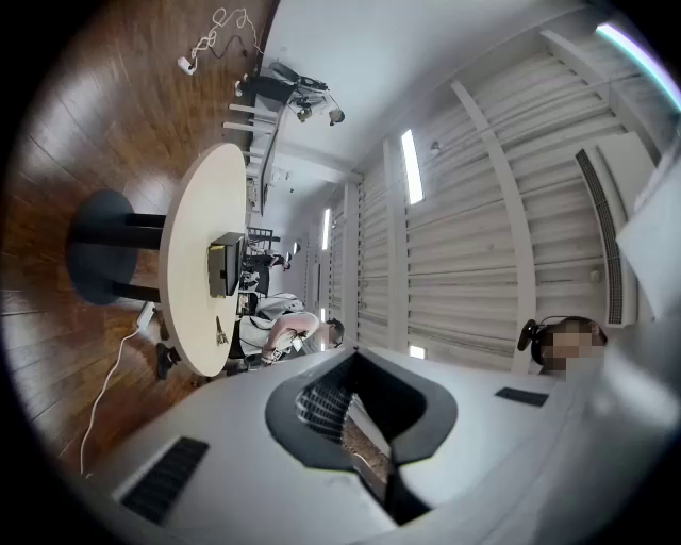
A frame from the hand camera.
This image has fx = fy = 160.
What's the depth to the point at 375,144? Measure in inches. 113.9 inches.
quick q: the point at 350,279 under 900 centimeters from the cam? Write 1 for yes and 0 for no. 1
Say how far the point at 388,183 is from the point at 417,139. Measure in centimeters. 102.7 centimeters.
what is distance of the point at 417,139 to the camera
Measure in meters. 2.324 meters.
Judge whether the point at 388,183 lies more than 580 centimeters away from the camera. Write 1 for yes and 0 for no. 0
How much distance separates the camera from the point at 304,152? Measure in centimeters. 316.4 centimeters.
